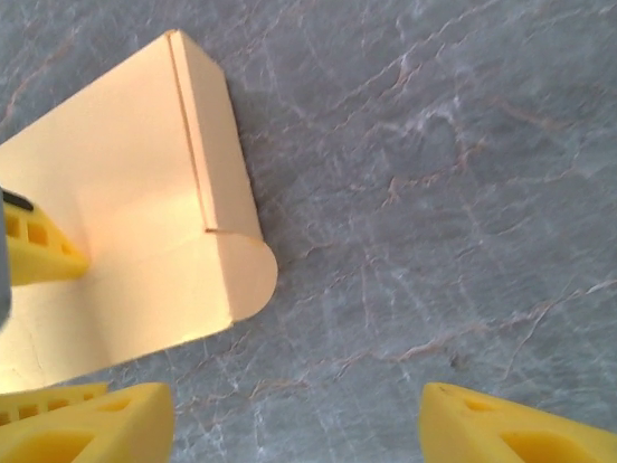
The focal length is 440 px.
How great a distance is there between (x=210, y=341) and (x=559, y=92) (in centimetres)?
19.0

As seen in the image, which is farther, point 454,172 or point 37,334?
point 37,334

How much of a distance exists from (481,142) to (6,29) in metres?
0.373

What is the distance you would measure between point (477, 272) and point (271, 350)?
99 mm

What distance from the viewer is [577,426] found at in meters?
0.071

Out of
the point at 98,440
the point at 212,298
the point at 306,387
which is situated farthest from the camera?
the point at 306,387

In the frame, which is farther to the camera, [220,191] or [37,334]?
[37,334]

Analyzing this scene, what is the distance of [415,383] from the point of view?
0.177 m

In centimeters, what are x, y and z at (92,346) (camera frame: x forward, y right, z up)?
(19.5, -9.9, -5.2)

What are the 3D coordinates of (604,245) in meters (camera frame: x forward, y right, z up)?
(0.159, 0.106, -0.005)

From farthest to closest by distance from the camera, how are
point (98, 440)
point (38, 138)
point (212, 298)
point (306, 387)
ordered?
point (38, 138) > point (306, 387) > point (212, 298) > point (98, 440)

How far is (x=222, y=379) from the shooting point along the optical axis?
8.40 inches

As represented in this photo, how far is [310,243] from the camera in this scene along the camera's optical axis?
0.205 meters

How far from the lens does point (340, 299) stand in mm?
195

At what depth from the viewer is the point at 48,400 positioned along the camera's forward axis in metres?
0.151

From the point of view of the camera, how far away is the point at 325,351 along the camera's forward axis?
0.638 feet

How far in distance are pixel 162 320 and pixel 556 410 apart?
154 mm

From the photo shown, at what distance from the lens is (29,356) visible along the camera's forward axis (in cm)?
21.0

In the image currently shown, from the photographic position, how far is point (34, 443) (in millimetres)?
68

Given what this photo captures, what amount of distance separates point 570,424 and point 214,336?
0.573ft

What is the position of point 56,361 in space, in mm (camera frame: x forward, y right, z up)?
(203, -121, -62)

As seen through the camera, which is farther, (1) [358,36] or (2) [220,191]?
(1) [358,36]

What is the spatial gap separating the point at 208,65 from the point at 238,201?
0.074m
